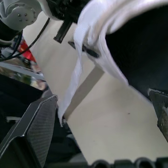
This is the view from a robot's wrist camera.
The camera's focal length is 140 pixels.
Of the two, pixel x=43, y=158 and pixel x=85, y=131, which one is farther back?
Pixel x=85, y=131

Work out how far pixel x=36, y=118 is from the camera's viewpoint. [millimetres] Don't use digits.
Seventy-one millimetres

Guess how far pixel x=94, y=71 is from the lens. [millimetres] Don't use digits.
Two hundred twenty-five millimetres

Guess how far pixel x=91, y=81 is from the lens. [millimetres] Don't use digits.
Two hundred twenty-three millimetres

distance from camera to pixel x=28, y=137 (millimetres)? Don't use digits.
Sixty-two millimetres

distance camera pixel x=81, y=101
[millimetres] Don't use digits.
Two hundred twenty-eight millimetres

